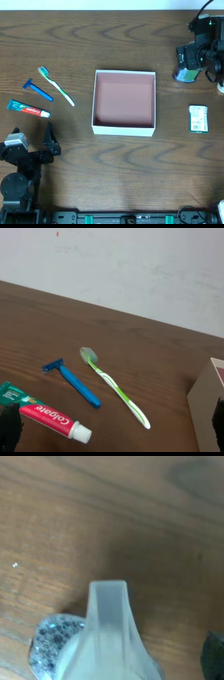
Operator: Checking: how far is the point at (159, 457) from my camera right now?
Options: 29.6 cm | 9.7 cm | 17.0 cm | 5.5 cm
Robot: 29.6 cm
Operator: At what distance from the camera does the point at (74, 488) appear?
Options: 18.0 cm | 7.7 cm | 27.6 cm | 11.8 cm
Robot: 27.6 cm
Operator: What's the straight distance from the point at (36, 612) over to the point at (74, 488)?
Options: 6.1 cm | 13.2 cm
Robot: 13.2 cm
